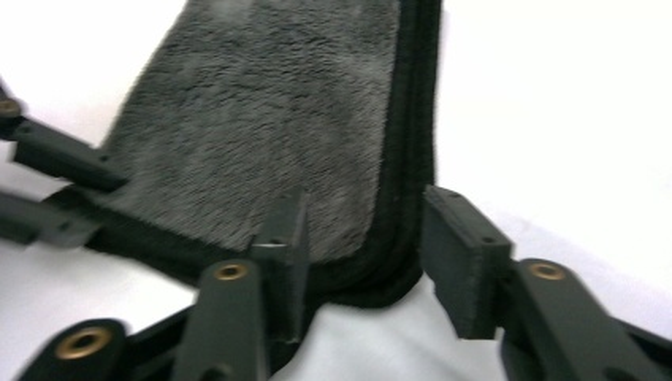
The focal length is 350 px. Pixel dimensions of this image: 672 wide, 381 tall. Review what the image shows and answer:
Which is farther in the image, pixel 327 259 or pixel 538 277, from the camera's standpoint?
pixel 327 259

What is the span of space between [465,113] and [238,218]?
4.53 inches

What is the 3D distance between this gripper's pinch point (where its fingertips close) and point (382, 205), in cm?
1.5

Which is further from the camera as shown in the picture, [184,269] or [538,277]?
[184,269]

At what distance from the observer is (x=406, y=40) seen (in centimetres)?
17.6

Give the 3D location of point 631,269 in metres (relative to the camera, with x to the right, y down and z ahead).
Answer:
(0.103, 0.027, 0.119)

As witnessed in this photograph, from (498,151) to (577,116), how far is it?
41mm

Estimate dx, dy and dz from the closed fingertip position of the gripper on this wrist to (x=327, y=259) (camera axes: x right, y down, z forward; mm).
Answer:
(-12, 17, 4)

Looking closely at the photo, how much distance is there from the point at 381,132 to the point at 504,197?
5.8 cm

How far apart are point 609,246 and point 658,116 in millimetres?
70

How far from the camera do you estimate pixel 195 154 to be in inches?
6.38

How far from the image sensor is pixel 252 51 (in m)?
0.186

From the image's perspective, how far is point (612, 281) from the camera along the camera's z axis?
0.118 metres

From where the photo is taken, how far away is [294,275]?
0.233 feet

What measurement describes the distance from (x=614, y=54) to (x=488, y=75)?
61 mm

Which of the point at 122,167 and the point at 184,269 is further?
the point at 122,167

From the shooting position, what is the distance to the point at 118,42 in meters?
0.250

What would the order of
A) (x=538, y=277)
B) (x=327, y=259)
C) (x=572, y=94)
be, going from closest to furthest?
(x=538, y=277), (x=327, y=259), (x=572, y=94)

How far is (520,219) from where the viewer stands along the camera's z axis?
0.439 ft

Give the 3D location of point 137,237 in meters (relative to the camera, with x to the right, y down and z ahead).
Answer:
(-0.084, 0.020, 0.146)

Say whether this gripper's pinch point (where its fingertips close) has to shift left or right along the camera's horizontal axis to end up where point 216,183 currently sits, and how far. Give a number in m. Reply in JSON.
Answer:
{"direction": "left", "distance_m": 0.062}

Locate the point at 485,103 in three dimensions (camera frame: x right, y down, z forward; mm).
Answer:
(73, -42, 166)

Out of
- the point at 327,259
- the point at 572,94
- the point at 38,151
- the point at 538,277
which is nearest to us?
the point at 538,277

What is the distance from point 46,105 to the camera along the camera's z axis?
223 millimetres

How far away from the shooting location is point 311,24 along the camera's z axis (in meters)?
0.187

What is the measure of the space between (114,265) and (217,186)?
5.8cm

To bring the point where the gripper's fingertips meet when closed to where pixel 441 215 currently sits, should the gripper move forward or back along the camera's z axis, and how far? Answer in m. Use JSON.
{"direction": "back", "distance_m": 0.032}
